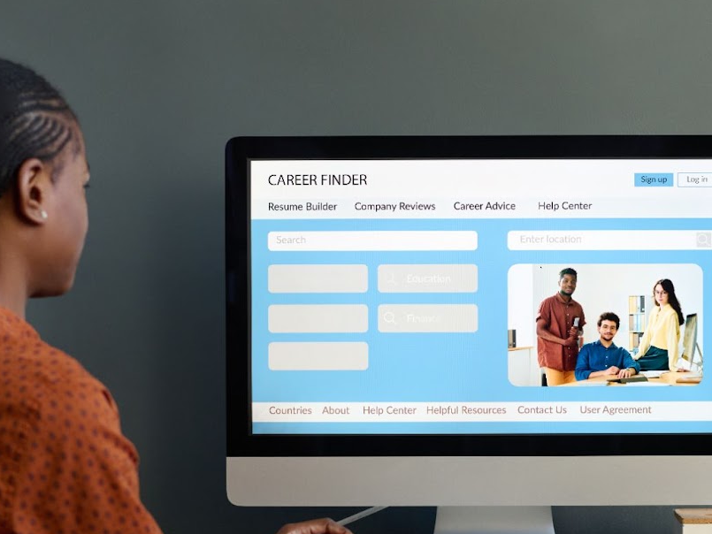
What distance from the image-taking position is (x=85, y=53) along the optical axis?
2139mm

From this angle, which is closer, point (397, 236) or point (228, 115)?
point (397, 236)

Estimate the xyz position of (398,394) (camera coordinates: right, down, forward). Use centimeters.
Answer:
(6, 19, 178)

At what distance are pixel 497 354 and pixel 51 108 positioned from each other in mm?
775

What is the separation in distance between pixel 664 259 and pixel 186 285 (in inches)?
33.3

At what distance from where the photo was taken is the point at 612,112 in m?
2.03

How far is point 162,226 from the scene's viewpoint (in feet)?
6.96

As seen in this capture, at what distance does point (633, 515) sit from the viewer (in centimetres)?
202

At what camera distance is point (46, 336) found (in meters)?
2.15

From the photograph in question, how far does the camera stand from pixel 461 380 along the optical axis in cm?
178

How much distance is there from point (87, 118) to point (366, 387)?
74 cm

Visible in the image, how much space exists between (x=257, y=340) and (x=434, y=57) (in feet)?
2.00

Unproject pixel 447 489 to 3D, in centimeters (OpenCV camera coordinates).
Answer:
(14, 33, 177)

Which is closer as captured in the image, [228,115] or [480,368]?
[480,368]

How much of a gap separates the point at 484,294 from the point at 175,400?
2.09 ft

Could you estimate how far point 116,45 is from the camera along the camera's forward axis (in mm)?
2131

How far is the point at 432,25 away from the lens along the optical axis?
206 centimetres

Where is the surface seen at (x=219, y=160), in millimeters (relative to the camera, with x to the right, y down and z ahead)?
(-237, -187, 2111)

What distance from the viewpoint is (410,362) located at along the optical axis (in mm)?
1785

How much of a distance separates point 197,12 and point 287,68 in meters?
0.19
